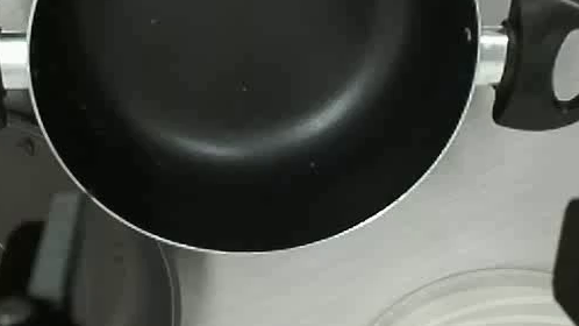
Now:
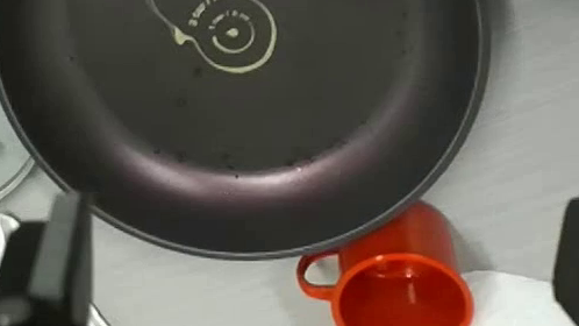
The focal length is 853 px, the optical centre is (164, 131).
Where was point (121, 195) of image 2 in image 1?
out of view
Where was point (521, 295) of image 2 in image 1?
out of view
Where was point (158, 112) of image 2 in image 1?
out of view
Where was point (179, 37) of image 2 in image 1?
out of view
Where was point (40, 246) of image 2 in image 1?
on the gripper
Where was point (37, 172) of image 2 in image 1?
out of view
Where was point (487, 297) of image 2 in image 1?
out of view
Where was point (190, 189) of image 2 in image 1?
out of view
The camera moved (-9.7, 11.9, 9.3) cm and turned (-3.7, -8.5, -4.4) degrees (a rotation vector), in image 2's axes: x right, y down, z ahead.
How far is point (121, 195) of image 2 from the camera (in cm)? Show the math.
Same point in image 1: out of view, so can't triangulate
Depth by eye ≈ 61.2 cm
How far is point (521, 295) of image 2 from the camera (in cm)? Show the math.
Same point in image 1: out of view, so can't triangulate
Depth by eye ≈ 62.2 cm
